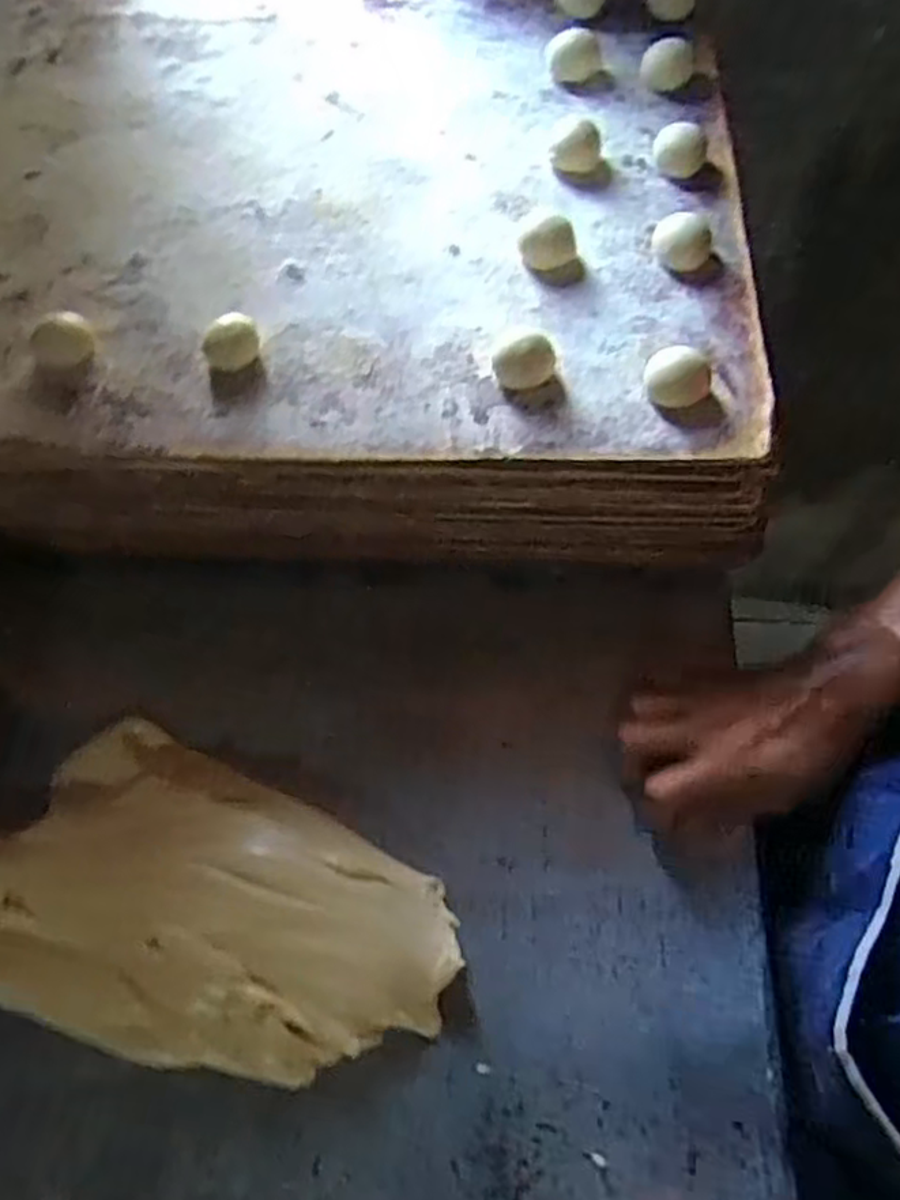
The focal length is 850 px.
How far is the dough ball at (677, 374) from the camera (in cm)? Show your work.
Opposite edges: (642, 378), (713, 378)
True span: about 3.8 cm
Span in the image = 713 - 642 = 71 px
Distance from the camera = focal length * true span / span in the image = 850 * 3.8 / 71 = 45.5 cm
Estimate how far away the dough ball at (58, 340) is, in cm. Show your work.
Opposite edges: (29, 340), (95, 340)
True span: about 3.7 cm
Span in the image = 95 - 29 = 66 px
Distance from the camera = focal length * true span / span in the image = 850 * 3.7 / 66 = 47.7 cm
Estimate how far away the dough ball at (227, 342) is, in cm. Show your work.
Opposite edges: (231, 311), (231, 374)
True span: about 3.5 cm
Span in the image = 374 - 311 = 63 px
Distance from the camera = focal length * true span / span in the image = 850 * 3.5 / 63 = 47.2 cm
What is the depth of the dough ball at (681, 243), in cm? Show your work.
Opposite edges: (681, 211), (681, 275)
True span: about 3.7 cm
Span in the image = 275 - 211 = 64 px
Distance from the camera = focal length * true span / span in the image = 850 * 3.7 / 64 = 49.1 cm
